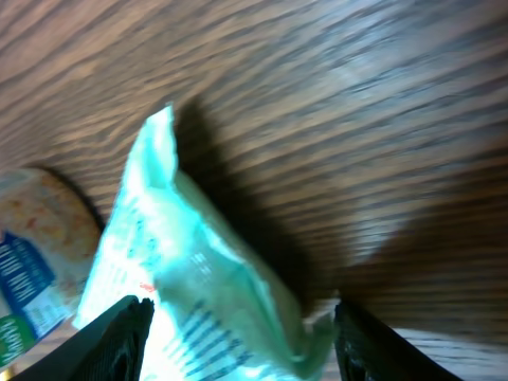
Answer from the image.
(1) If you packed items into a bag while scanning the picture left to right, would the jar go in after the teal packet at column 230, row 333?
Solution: no
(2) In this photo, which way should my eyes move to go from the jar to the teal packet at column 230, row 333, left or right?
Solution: right
